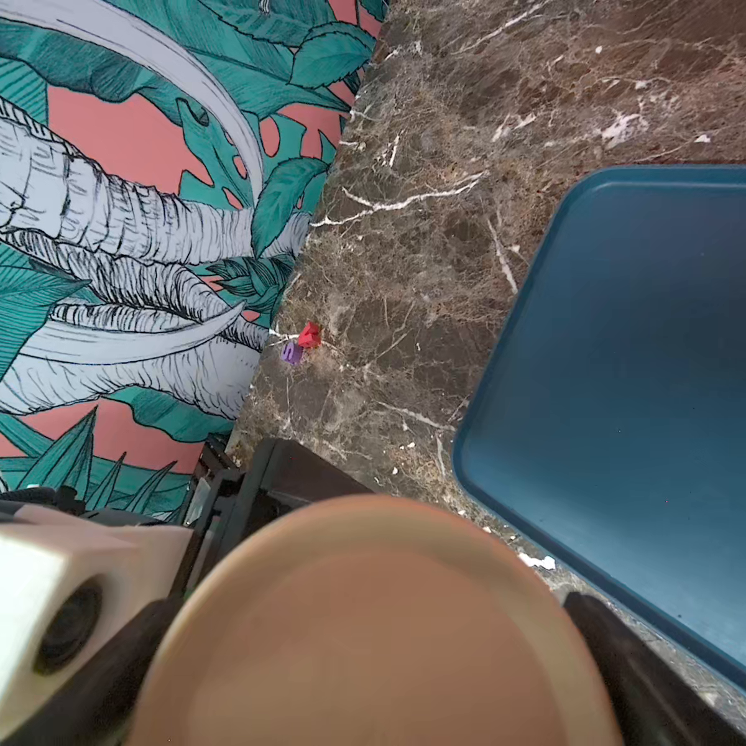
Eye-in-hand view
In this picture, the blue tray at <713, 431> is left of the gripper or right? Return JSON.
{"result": "right"}

